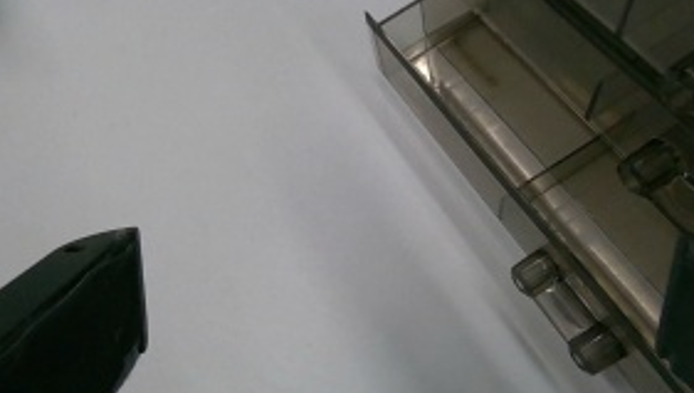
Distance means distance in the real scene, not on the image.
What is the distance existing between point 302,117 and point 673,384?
0.150m

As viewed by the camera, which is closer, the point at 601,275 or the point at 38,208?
the point at 601,275

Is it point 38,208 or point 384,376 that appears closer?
point 384,376

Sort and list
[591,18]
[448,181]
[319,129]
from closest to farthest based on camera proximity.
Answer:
[591,18]
[448,181]
[319,129]

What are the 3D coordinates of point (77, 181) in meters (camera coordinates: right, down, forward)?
(-0.114, -0.006, 0.226)

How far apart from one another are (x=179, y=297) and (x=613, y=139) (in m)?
0.150

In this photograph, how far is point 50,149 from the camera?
0.777 ft

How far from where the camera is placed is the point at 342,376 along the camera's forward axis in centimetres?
17.0

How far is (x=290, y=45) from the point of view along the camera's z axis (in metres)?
0.230

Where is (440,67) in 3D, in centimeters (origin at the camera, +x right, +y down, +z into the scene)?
(3.6, -5.0, 20.9)

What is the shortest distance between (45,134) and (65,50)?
0.155 feet

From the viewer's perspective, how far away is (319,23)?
0.232 m

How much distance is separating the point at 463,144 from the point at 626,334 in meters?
0.075

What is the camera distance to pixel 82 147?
0.765 ft

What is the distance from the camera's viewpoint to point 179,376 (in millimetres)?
182

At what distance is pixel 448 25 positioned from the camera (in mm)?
203

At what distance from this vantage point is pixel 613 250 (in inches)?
6.57

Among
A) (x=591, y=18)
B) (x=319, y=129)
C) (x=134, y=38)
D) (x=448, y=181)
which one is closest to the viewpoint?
(x=591, y=18)

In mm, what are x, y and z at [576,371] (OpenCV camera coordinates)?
(67, 51, 156)

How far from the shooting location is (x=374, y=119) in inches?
8.12

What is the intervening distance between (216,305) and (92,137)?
0.335ft

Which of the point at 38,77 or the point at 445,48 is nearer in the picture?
the point at 445,48

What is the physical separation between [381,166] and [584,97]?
76 millimetres
